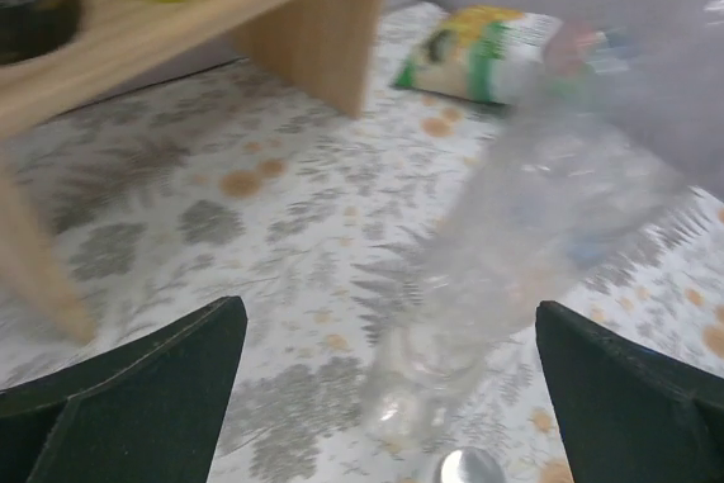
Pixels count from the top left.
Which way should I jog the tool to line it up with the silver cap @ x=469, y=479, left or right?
My answer: right.
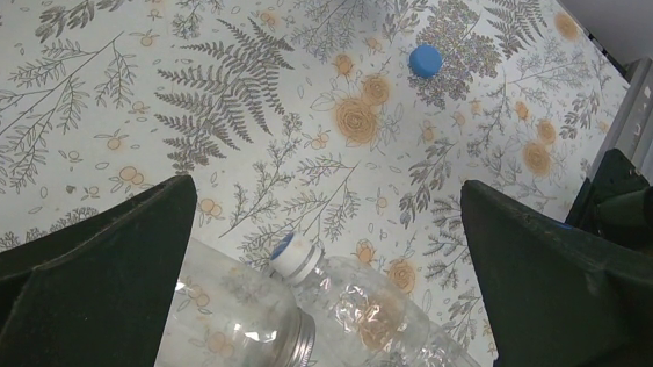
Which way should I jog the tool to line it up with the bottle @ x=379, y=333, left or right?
My answer: right.
